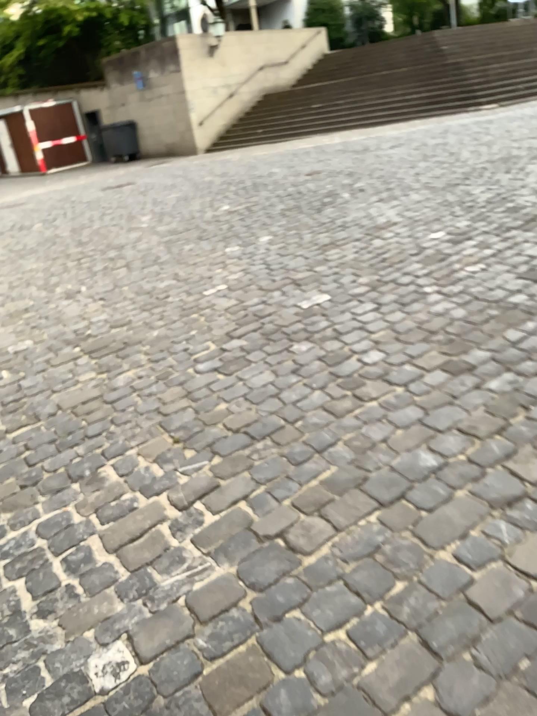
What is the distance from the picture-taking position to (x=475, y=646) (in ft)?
4.96

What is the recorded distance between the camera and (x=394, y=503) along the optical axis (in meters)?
2.03

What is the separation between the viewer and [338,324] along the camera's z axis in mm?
3471

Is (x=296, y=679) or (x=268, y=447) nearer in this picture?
(x=296, y=679)

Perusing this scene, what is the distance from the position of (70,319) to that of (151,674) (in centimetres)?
333

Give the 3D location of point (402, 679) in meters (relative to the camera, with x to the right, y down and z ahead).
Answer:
(0.33, 0.79, 1.47)

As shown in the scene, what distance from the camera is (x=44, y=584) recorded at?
79.4 inches

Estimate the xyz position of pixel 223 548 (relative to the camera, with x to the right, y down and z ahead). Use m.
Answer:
(-0.15, 0.64, 2.00)

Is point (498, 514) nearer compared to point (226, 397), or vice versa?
point (498, 514)

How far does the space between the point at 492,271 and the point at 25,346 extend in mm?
3076

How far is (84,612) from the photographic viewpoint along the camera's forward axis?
187 centimetres

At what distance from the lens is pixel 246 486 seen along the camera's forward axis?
7.44 feet

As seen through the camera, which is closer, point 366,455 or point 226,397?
point 366,455

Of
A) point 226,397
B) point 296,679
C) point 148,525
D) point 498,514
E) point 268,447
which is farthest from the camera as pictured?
point 226,397

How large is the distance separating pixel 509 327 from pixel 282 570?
1.83m

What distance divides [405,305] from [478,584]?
83.4 inches

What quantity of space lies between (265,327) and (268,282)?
0.89m

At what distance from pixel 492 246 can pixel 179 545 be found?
10.3 ft

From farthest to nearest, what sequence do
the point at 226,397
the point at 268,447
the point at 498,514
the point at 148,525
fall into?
the point at 226,397 > the point at 268,447 > the point at 148,525 > the point at 498,514

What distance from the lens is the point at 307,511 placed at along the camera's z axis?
2080 millimetres

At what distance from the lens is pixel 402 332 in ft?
10.5

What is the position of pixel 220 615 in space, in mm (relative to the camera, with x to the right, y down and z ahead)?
(-140, 749, 1741)

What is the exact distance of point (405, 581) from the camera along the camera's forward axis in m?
1.73
